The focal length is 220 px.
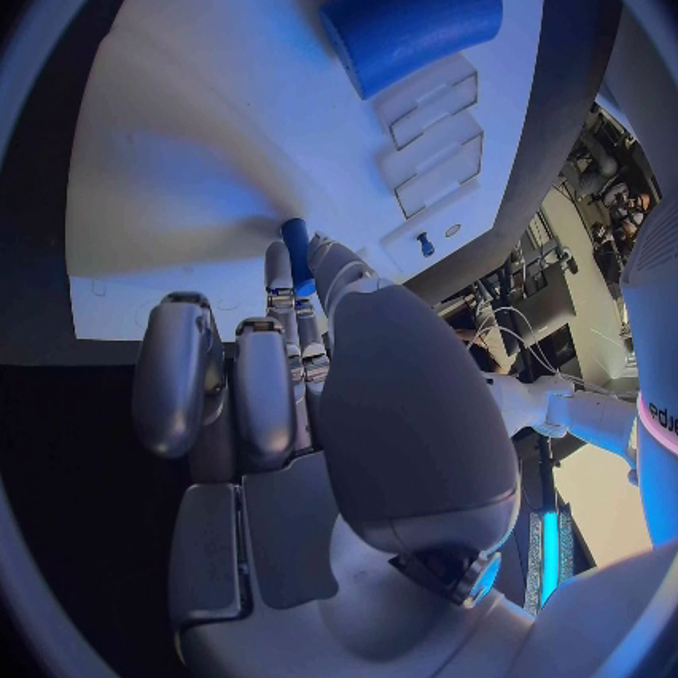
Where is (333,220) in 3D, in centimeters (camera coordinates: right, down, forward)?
(-0.5, -7.4, 15.6)

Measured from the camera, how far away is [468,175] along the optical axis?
0.12m

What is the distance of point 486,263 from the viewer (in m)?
0.48

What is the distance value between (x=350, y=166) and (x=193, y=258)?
118mm

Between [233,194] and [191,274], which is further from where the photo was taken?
[191,274]

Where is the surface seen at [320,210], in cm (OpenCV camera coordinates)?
(-1.4, -7.3, 14.2)

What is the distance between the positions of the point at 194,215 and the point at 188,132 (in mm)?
44

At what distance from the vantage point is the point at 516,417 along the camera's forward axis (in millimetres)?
300

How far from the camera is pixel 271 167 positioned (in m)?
0.10

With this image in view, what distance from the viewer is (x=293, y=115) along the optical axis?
0.08 metres

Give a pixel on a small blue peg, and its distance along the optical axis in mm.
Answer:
(296, 252), 125 mm

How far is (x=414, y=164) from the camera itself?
10.8cm

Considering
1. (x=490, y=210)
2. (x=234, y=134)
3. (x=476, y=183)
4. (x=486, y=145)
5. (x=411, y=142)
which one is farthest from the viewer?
(x=490, y=210)

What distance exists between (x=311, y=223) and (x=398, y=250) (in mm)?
116

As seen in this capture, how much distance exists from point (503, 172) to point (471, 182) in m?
0.05

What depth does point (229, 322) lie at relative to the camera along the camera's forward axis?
23.1cm

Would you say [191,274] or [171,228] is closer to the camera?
[171,228]

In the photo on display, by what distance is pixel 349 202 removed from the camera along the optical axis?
14.5cm
